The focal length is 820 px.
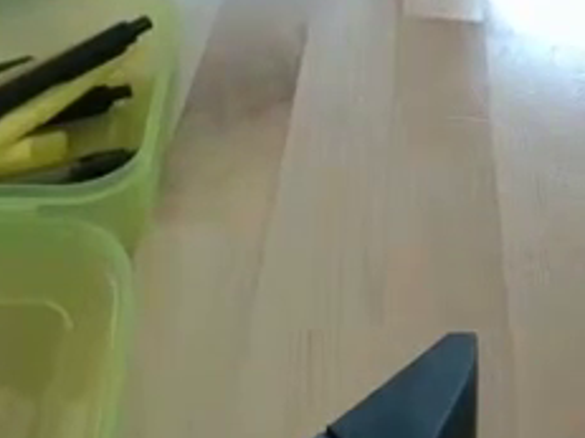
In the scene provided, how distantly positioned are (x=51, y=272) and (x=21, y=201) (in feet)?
0.08

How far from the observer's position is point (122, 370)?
27.8 centimetres

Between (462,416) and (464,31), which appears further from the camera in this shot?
(464,31)

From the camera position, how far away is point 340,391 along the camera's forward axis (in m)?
0.28

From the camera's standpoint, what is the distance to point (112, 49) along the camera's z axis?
1.187 feet

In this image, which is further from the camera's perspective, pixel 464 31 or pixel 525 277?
pixel 464 31

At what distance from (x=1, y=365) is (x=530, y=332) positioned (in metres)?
0.18

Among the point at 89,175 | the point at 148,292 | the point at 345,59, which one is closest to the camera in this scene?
the point at 148,292

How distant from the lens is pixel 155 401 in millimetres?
283

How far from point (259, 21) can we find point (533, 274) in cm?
21.2

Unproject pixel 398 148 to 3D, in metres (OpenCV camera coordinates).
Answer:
(0.049, -0.032, 0.374)

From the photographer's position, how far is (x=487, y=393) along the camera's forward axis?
280 mm

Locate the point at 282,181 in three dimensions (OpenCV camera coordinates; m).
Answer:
(-0.003, -0.016, 0.358)

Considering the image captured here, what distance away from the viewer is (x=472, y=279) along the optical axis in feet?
1.04

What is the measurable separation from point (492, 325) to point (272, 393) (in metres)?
0.08

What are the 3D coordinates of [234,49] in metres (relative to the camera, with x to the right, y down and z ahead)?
(-0.027, -0.085, 0.429)

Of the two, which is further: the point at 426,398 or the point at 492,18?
the point at 492,18

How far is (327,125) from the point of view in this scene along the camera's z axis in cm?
38.6

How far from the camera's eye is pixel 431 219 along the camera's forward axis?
34.1 centimetres

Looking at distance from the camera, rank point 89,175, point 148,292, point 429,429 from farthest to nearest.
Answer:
point 89,175 > point 148,292 > point 429,429

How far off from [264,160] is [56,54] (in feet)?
0.30

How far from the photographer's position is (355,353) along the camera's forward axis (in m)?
0.29

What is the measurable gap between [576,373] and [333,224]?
115 mm
